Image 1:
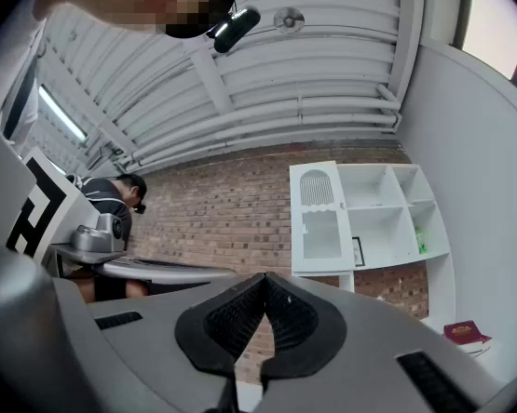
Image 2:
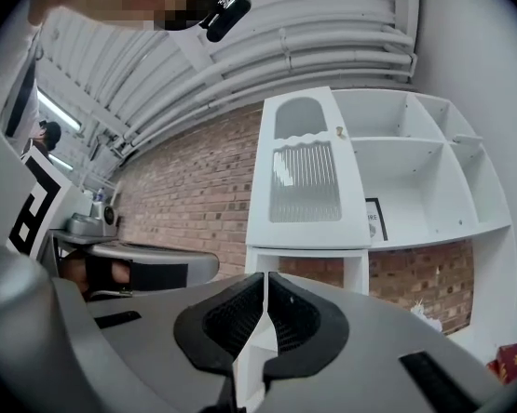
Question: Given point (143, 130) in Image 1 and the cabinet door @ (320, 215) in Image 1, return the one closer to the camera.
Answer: That would be the cabinet door @ (320, 215) in Image 1.

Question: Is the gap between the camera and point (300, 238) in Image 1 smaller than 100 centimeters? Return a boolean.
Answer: True

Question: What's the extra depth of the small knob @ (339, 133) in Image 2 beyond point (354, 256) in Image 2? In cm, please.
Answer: By about 9 centimeters.

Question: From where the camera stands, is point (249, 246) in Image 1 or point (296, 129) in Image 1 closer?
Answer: It looks like point (249, 246) in Image 1 is nearer.

